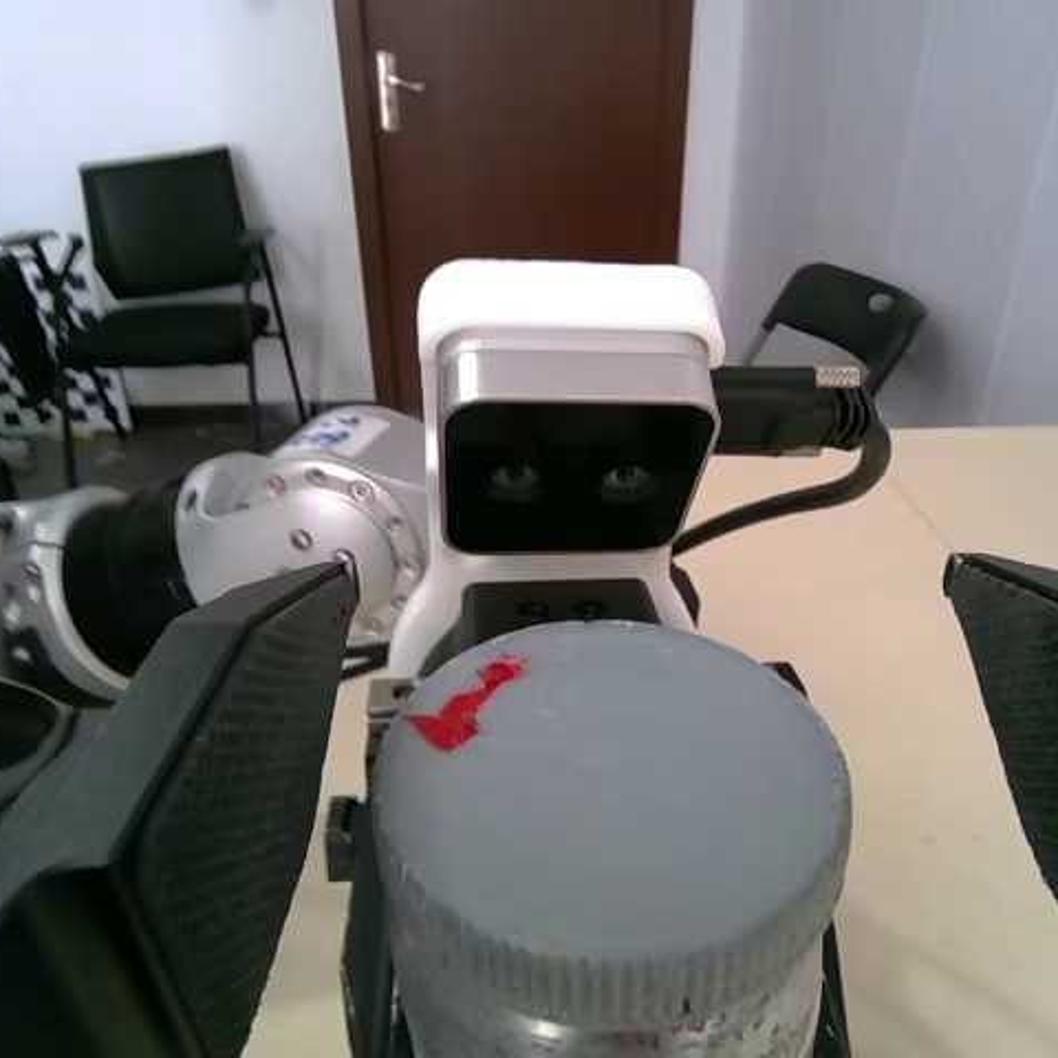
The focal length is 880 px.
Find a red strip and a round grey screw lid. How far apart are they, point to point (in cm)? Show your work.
Red strip: pixel (448, 728), depth ~ 8.5 cm
Round grey screw lid: pixel (613, 805), depth ~ 7.6 cm
Gap in the image plane ~ 1.6 cm
Depth gap = 8.5 - 7.6 = 0.9 cm
Total distance = sqrt(gap in the image plane**2 + depth gap**2) = sqrt(1.6**2 + 0.9**2) = 1.8 cm
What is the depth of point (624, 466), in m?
0.140
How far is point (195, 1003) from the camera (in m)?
0.061
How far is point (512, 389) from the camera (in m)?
0.126
